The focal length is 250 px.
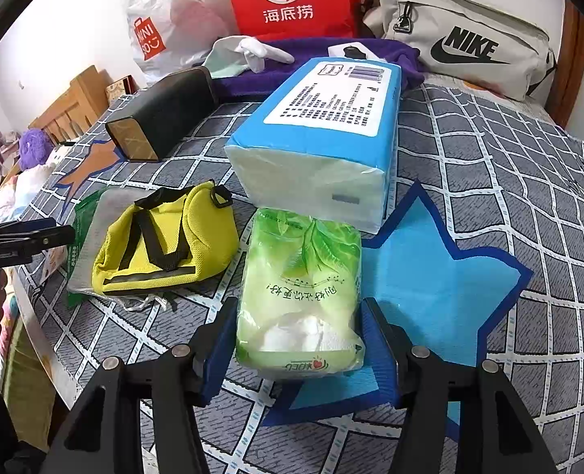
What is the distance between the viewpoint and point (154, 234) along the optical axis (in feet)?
0.487

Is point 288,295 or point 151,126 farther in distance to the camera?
point 151,126

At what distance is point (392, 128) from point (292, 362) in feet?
0.417

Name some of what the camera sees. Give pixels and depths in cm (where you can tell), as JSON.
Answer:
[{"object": "big blue tissue pack", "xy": [328, 125], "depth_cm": 12.1}, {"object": "green tissue pack", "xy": [299, 292], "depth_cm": 10.3}, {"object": "Nike bag", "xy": [465, 36]}]

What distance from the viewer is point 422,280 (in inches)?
4.77

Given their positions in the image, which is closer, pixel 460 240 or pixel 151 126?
pixel 460 240

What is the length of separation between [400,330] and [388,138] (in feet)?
0.300

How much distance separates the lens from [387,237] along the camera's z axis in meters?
0.142

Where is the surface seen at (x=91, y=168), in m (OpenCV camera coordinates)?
(-0.298, -0.102, 0.271)

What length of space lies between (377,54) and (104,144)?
47.1cm

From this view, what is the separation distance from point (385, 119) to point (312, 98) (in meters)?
0.050

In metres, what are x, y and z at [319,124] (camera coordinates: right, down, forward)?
(0.014, -0.060, 0.123)

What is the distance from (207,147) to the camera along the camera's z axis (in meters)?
0.224

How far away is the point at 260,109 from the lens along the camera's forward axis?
143 millimetres

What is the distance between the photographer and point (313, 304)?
101 millimetres

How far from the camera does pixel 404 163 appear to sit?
0.177 meters

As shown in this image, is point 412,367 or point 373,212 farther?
point 373,212

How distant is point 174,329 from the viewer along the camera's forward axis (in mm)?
130
